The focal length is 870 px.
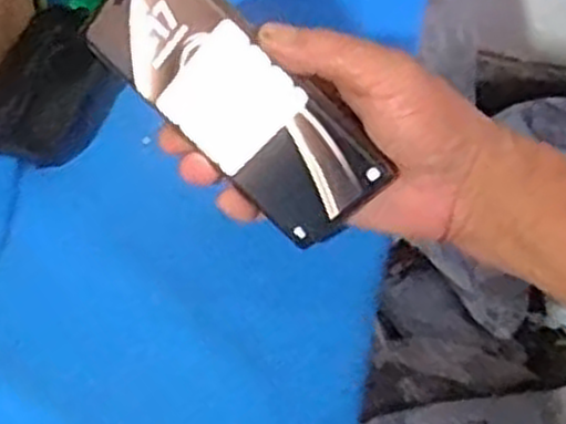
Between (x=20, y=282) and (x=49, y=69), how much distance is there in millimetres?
125

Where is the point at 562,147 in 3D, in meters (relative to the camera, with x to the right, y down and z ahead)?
(0.310, -0.073, 1.010)

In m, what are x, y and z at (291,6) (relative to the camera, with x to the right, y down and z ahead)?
(0.004, -0.137, 0.578)

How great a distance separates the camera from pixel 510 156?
404 mm

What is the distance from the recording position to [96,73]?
496 millimetres

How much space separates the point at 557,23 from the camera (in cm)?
95.4

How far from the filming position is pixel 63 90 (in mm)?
493

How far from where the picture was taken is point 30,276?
46.1cm

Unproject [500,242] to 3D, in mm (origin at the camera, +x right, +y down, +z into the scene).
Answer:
(100, 14, 420)

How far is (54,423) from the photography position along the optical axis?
1.382 ft

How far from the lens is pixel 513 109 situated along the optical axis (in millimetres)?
1001

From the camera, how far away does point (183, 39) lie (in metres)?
0.424

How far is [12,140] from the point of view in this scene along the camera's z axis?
0.486 m
